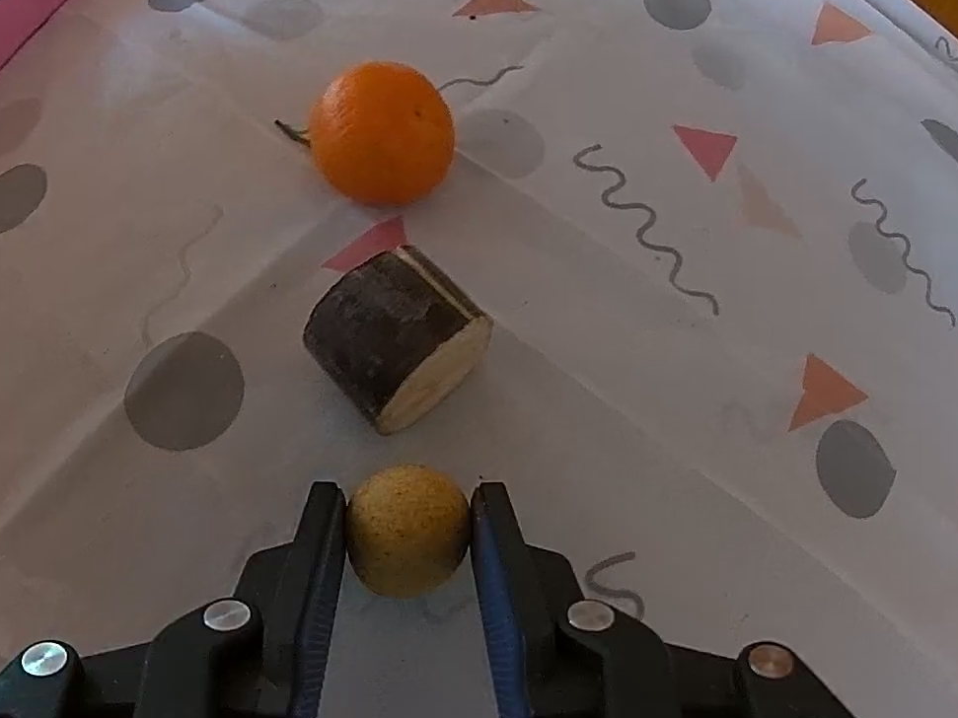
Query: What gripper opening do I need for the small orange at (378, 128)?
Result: 3.9cm
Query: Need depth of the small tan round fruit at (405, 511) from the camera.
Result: 11.1cm
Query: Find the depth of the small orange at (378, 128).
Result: 14.7cm
